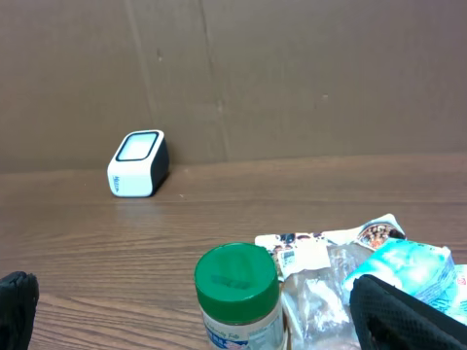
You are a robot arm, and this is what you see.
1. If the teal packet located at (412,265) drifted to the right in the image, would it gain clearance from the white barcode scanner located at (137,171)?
Yes
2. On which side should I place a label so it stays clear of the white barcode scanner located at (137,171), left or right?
Right
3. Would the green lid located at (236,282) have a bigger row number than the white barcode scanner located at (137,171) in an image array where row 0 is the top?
Yes
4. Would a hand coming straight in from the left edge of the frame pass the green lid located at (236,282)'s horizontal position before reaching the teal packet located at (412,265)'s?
Yes
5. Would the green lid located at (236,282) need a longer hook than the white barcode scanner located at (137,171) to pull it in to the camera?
No
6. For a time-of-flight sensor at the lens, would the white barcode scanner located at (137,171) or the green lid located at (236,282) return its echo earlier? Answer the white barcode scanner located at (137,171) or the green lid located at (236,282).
The green lid
